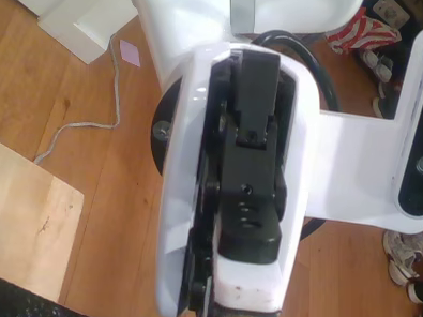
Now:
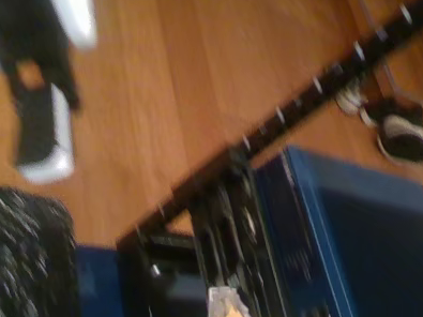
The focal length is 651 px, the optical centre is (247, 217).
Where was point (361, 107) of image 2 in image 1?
[410, 282]
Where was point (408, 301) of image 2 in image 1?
out of view
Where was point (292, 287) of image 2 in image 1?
out of view
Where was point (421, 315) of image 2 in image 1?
out of view
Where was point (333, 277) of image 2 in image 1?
out of view
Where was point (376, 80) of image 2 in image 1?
out of view
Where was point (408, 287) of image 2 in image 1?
out of view
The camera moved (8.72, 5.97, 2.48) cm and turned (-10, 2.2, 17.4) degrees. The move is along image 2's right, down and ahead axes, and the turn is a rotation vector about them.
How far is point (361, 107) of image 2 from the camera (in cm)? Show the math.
In image 1: (410, 282)
Lens distortion: small
Corrected for the turn = (410, 282) rotated by (10, -2.2, -17.4) degrees = (379, 122)
Disparity in x = 379 − 361 = 18 px
Pixels from centre = 379 − 247 = 132 px
Depth = (focal length × move right − pixels from centre × move ahead) ÷ disparity = (651 × 8.72 − 132 × 2.48) ÷ 18 = (5676.72 − 327.36) ÷ 18 = 5349.36 ÷ 18 = 297.2 cm
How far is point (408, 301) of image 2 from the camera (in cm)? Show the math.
In image 1: out of view, so can't triangulate
Depth ≈ 55.9 cm
